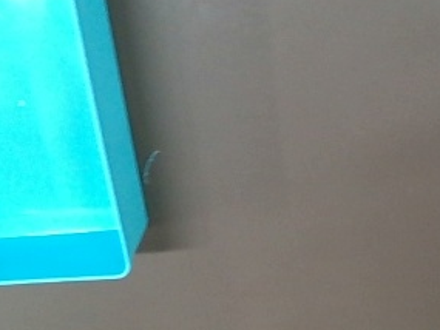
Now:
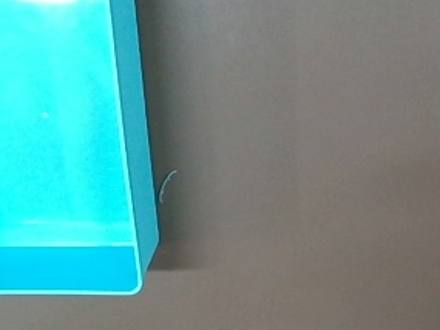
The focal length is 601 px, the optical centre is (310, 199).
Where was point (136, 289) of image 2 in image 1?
[125, 272]
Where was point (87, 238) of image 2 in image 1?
[75, 224]
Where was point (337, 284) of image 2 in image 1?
[330, 255]
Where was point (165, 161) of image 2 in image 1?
[147, 141]
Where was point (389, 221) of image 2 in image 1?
[378, 188]
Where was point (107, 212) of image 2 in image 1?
[90, 197]
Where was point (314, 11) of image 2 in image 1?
out of view
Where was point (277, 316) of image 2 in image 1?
[271, 291]
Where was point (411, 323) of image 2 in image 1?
[407, 289]
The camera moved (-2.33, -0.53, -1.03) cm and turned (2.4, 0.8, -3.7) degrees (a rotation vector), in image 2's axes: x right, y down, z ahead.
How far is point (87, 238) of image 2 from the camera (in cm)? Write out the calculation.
Match in image 1: (75, 224)
Lens distortion: small
Corrected for the turn = (75, 224) rotated by (-2.4, -0.8, 3.7) degrees = (63, 234)
Shift in x = 63 - 87 = -24 px
Pixels from centre = 63 - 310 = -247 px
Depth = (focal length · move right - pixels from centre · move ahead) / shift = (601 · (-2.33) - (-247) · (-1.03)) / (-24) = (-1400.33 - 254.41) / (-24) = -1654.74 / (-24) = 68.9 cm
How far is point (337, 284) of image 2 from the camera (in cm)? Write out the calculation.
Match in image 1: (330, 255)
Lens distortion: small
Corrected for the turn = (330, 255) rotated by (-2.4, -0.8, 3.7) degrees = (317, 281)
Shift in x = 317 - 337 = -20 px
Pixels from centre = 317 - 310 = 7 px
Depth = (focal length · move right - pixels from centre · move ahead) / shift = (601 · (-2.33) - 7 · (-1.03)) / (-20) = (-1400.33 - (-7.21)) / (-20) = -1393.12 / (-20) = 69.7 cm
